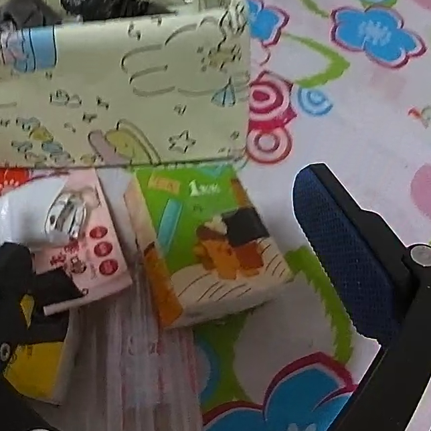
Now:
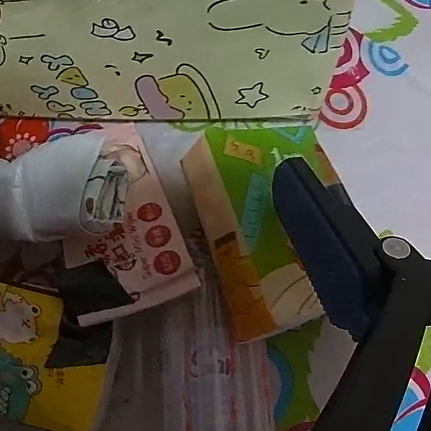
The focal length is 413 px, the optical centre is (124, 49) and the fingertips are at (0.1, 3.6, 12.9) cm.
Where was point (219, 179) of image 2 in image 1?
[144, 205]
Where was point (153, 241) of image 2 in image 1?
[99, 253]
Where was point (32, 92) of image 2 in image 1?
[12, 146]
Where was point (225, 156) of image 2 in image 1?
[149, 189]
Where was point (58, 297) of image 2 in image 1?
[31, 295]
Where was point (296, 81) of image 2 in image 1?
[215, 128]
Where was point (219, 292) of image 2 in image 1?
[150, 289]
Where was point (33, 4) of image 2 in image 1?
[6, 82]
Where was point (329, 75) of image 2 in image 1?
[244, 121]
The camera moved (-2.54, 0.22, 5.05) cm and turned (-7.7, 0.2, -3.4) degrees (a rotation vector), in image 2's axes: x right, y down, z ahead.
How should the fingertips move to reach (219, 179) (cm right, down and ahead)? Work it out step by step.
Same point in image 1: (144, 205)
Lens distortion: significant, but it mostly cancels in the depth
Without the rotation = (144, 205) rotated by (7.7, -0.2, 3.4) degrees = (134, 145)
Shift in x = 134 - 219 = -85 px
Pixels from centre = 134 - 124 = 10 px
Depth = (focal length * move right - pixels from centre * move ahead) / shift = (413 * (-2.54) - 10 * 5.05) / (-85) = (-1049.02 - 50.5) / (-85) = -1099.52 / (-85) = 12.9 cm
Right of the camera: about 3.1 cm
Down from the camera: about 4.3 cm
Offset = (right, down, depth) - fingertips = (3.1, 4.3, 12.9) - (0.1, 3.6, 12.9) = (3.0, 0.7, 0.0) cm
Would the fingertips close on that exact spot? maybe
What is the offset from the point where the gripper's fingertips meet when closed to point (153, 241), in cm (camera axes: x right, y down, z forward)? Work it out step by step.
Same point in image 1: (99, 253)
Lens distortion: too large to triangulate
Depth by eye: about 12.4 cm
Right of the camera: about 1.0 cm
Down from the camera: about 6.3 cm
Offset = (right, down, depth) - fingertips = (1.0, 6.3, 12.4) - (0.1, 3.6, 12.9) = (0.9, 2.7, -0.5) cm
Would the fingertips close on that exact spot? no
